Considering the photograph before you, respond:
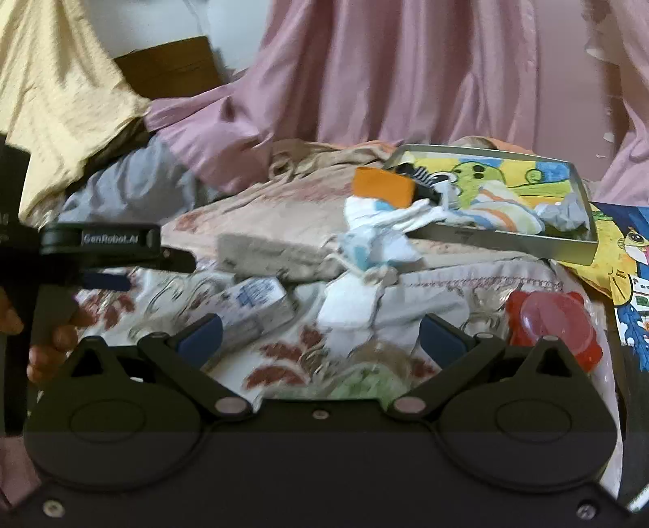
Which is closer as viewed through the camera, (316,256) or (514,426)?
(514,426)

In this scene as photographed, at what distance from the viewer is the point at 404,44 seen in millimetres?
593

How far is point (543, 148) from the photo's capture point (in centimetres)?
60.3

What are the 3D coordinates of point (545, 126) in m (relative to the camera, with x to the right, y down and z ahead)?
(0.556, -0.367, 0.570)

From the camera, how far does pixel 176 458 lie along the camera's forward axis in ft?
0.137

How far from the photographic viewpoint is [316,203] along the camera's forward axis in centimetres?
67.9

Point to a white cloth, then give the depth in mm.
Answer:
(401,217), 462 mm

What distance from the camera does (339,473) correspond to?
0.043 metres

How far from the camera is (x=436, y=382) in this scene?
68 mm

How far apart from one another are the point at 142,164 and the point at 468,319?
0.776 meters

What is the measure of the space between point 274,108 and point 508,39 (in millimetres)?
610

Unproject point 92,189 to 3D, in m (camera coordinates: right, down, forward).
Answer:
(-0.647, -0.216, 0.621)

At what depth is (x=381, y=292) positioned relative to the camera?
1.271 feet

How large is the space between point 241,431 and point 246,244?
389 mm

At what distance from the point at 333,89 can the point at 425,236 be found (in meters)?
0.432

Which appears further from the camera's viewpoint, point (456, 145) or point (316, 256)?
point (456, 145)

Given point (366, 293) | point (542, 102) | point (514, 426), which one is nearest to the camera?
point (514, 426)

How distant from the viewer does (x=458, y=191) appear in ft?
1.933
